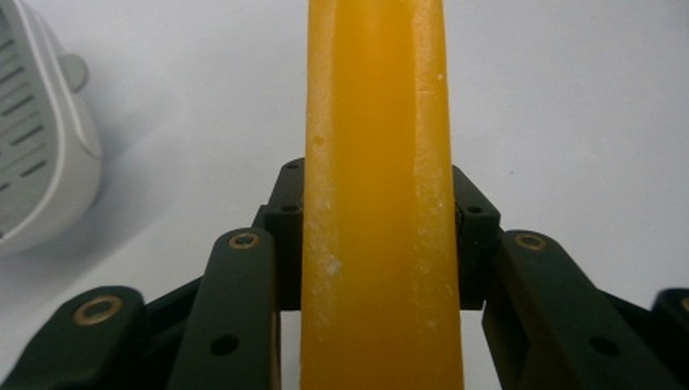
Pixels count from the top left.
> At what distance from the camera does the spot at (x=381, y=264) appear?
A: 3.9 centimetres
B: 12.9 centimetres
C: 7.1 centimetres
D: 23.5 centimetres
C
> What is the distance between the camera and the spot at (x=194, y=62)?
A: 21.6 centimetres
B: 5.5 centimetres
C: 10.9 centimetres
A
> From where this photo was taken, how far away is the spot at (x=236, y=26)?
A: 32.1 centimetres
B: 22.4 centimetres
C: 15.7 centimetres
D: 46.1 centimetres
B
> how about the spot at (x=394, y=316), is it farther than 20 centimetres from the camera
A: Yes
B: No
B
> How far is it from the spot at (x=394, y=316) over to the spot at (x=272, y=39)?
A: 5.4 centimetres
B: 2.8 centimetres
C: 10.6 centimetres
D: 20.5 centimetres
D
